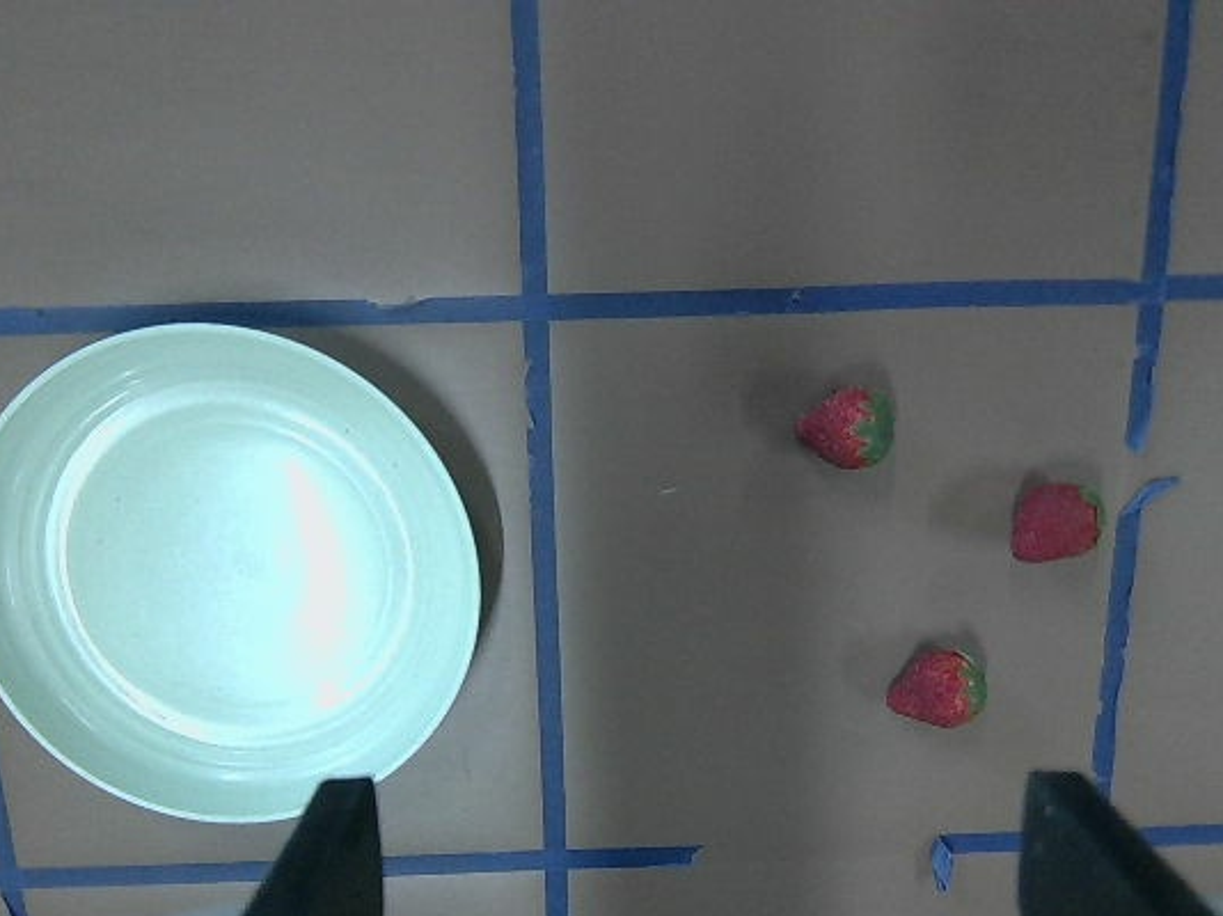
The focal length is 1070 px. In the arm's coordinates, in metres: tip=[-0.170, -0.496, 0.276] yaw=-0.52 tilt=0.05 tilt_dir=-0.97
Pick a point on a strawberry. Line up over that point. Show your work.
Strawberry: pixel (848, 429)
Where the gripper would land: (634, 485)
Error right in the image ≈ 0.081 m
Error up in the image ≈ 0.023 m
Image right, in the arm's axes = (cos(yaw), sin(yaw)) = (cos(-0.52), sin(-0.52)) = (0.868, -0.497)
Image up, in the arm's axes = (-sin(yaw), cos(yaw)) = (0.497, 0.868)
Move = error right · image right + error up · image up = 0.081 · (0.868, -0.497) + 0.023 · (0.497, 0.868) = (0.082, -0.020) m
New position = tip + move = (-0.170, -0.496) + (0.082, -0.020) = (-0.088, -0.516) m
Length of the move = √(0.082² + (-0.020)²) = 0.084 m
Lined up before the move (within 0.02 m)? 0.084 ≥ 0.02, so no
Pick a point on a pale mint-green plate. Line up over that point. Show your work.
Pale mint-green plate: pixel (218, 573)
Where the gripper would land: (634, 485)
Error right in the image ≈ -0.168 m
Error up in the image ≈ -0.032 m
Image right, in the arm's axes = (cos(yaw), sin(yaw)) = (cos(-0.52), sin(-0.52)) = (0.868, -0.497)
Image up, in the arm's axes = (-sin(yaw), cos(yaw)) = (0.497, 0.868)
Move = error right · image right + error up · image up = -0.168 · (0.868, -0.497) + (-0.032) · (0.497, 0.868) = (-0.162, 0.056) m
New position = tip + move = (-0.170, -0.496) + (-0.162, 0.056) = (-0.332, -0.440) m
Length of the move = √((-0.162)² + 0.056²) = 0.171 m
Lined up before the move (within 0.02 m)? 0.171 ≥ 0.02, so no
